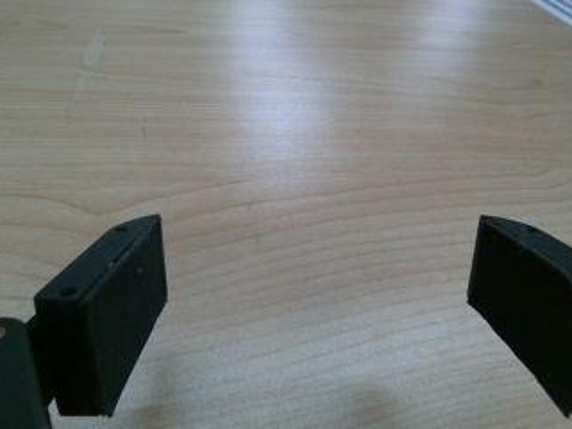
| pixel (445, 295)–pixel (258, 179) distance (cm) | 9 |
| d(pixel (521, 381), pixel (420, 370)) (cm) | 3 |
| distance from camera to pixel (445, 295) (cm) | 14 |
| pixel (571, 31) camera distance (cm) | 36 |
| pixel (367, 92) vs pixel (521, 381) nearer | pixel (521, 381) |
